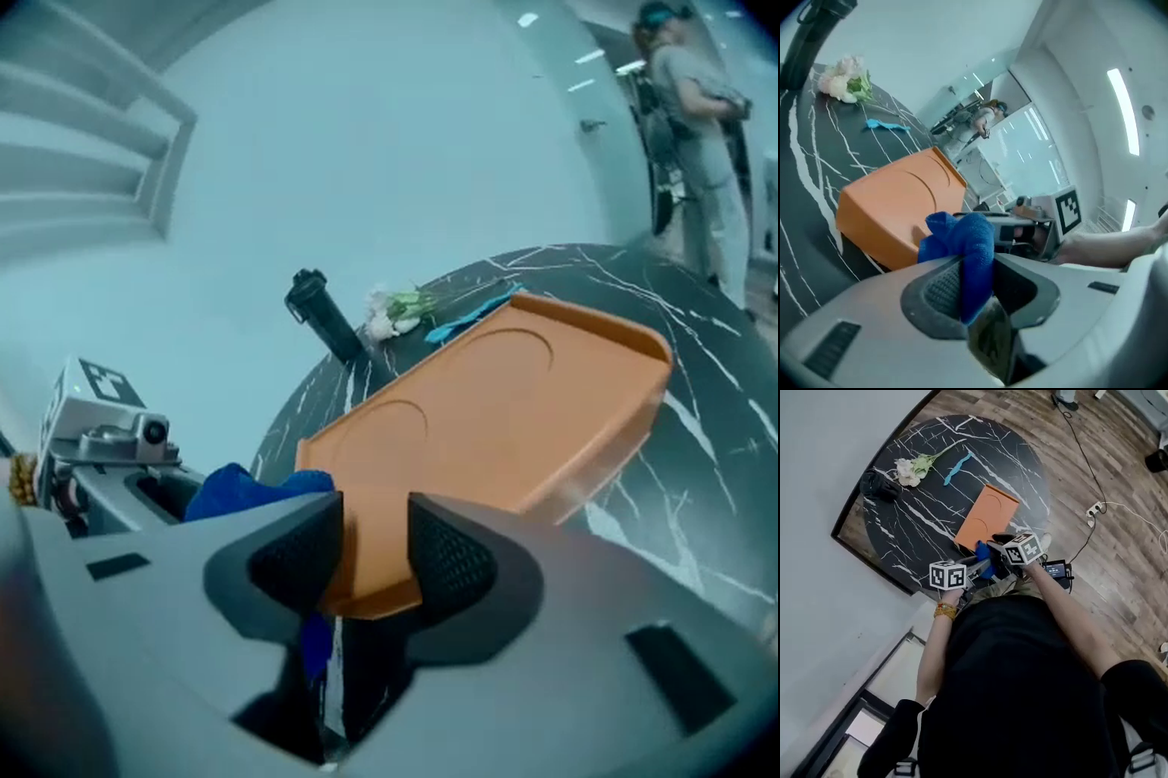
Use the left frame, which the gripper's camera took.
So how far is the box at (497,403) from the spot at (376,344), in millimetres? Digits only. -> 398
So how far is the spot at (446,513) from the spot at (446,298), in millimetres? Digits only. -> 475
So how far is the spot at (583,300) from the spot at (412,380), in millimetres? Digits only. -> 264
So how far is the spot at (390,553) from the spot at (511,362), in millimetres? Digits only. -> 142
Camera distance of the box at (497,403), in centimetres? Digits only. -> 13.4
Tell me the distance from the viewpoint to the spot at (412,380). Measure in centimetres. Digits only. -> 19.8
